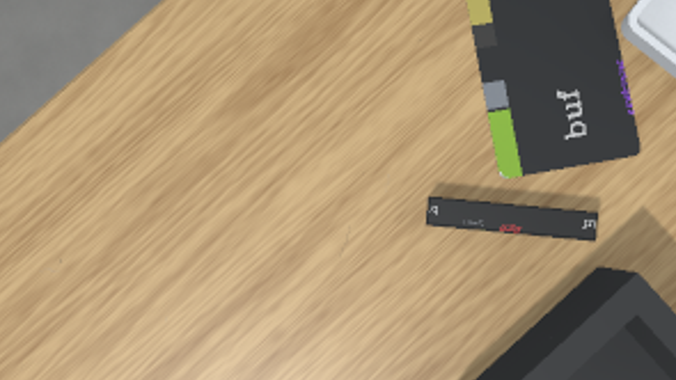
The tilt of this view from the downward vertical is 5°.
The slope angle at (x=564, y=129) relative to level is 0°.
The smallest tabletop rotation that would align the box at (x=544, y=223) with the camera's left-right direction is 6°.
